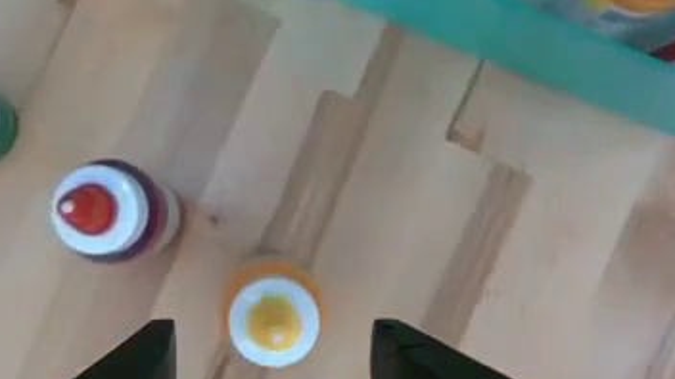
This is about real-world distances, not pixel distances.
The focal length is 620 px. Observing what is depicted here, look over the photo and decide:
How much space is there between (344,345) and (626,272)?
128 mm

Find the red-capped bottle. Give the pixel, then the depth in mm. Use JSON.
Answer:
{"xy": [108, 211], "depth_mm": 173}

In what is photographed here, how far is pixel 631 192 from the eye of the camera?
30.0 cm

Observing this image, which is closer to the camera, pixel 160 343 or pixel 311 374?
pixel 160 343

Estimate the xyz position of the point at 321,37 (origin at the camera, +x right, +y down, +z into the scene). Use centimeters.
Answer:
(-0.9, -6.7, 28.7)

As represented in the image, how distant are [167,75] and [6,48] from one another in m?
0.075

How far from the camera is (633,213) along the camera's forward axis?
0.982ft

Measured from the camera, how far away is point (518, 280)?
11.43 inches

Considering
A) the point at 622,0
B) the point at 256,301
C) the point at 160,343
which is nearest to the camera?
the point at 160,343

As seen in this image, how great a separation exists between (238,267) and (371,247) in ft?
0.195

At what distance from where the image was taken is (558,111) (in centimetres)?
29.8

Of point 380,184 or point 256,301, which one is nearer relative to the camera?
point 256,301

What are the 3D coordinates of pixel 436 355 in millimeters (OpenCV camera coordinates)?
(14, 24, 93)

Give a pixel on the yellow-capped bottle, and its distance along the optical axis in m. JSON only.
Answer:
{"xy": [271, 316], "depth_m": 0.177}

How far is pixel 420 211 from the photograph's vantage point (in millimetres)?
287

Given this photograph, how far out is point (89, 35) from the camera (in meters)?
0.273

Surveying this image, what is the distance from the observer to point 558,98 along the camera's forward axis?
0.299 m

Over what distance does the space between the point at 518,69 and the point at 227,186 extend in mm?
136

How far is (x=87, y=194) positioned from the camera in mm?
163
